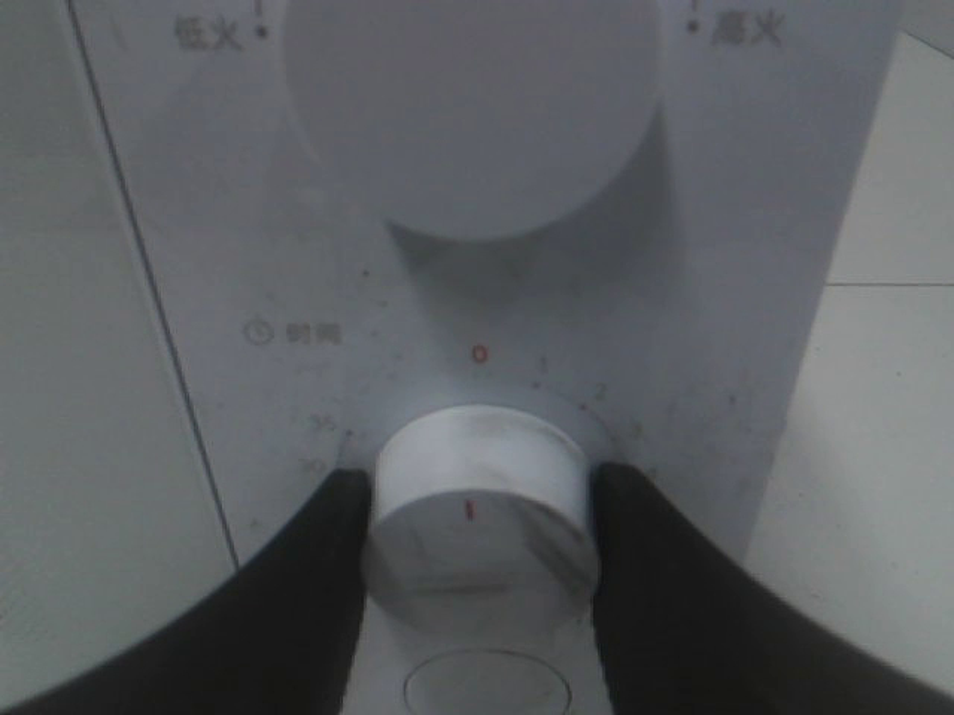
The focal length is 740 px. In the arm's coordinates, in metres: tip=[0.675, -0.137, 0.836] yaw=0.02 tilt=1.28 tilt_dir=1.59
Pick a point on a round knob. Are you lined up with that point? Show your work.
Round knob: pixel (468, 118)
Going straight down, the gripper lands at: (478, 521)
Offset right in the image ~ -0.004 m
Offset up in the image ~ -0.005 m (as if seen from straight overhead; perspective puts the point's pixel above the landing spot)
Image right, in the arm's axes = (cos(yaw), sin(yaw)) = (cos(0.02), sin(0.02)) = (1.000, 0.020)
Image up, in the arm's axes = (-sin(yaw), cos(yaw)) = (-0.020, 1.000)
Move = offset right * image right + offset up * image up = -0.004 * (1.000, 0.020) + (-0.005) * (-0.020, 1.000) = (-0.004, -0.005) m
New position = tip + move = (0.675, -0.137) + (-0.004, -0.005) = (0.671, -0.142) m
Length of the move = sqrt((-0.004)**2 + (-0.005)**2) = 0.006 m
Lined up (within 0.02 m)? 0.006 < 0.02, so yes
